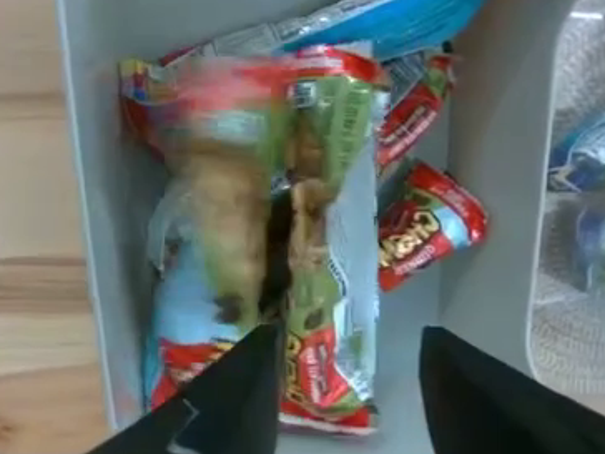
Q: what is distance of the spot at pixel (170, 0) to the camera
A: 176 mm
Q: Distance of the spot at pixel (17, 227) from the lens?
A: 186 mm
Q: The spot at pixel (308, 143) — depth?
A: 158 mm
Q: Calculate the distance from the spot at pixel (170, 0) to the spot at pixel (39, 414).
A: 159 mm
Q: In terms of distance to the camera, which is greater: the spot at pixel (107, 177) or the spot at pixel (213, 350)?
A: the spot at pixel (213, 350)
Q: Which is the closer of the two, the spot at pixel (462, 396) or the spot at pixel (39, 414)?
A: the spot at pixel (462, 396)
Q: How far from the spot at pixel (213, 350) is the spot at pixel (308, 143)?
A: 71 mm
